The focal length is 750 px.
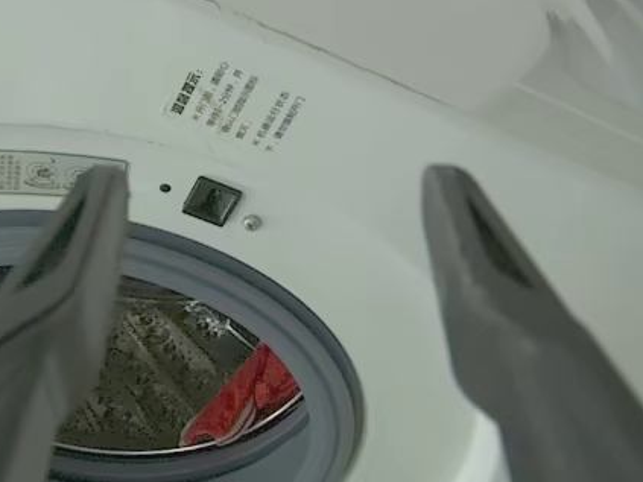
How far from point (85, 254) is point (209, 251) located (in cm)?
28.2

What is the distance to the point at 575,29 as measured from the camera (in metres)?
0.503

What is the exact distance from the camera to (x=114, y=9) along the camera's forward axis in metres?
0.259

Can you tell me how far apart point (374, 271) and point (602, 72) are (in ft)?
0.649

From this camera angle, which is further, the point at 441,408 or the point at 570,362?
the point at 441,408

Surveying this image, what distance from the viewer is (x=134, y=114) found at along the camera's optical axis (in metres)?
0.288

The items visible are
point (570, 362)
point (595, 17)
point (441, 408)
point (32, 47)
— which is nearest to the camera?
point (570, 362)

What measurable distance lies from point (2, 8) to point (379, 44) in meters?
0.149

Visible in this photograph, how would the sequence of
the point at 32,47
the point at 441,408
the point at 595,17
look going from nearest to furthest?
the point at 32,47 → the point at 441,408 → the point at 595,17

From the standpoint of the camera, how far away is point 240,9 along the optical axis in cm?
26.9

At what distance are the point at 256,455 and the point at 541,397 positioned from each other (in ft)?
1.767

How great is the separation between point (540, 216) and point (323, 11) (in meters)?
0.130

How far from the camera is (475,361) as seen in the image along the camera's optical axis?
0.092 metres

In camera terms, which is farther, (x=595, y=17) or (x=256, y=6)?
(x=595, y=17)

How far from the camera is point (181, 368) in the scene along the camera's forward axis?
839mm

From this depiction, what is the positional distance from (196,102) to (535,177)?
14.5cm

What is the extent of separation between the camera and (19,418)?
74mm

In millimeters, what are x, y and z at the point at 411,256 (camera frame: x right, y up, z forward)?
(40, -6, 346)

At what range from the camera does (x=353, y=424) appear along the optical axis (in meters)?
0.467

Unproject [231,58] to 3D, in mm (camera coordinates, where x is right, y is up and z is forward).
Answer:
(-34, 69, 275)

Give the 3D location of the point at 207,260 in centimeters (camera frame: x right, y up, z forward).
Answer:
(-5.8, -0.9, 37.5)

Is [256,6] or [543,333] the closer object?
[543,333]

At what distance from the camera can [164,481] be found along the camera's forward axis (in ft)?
2.031
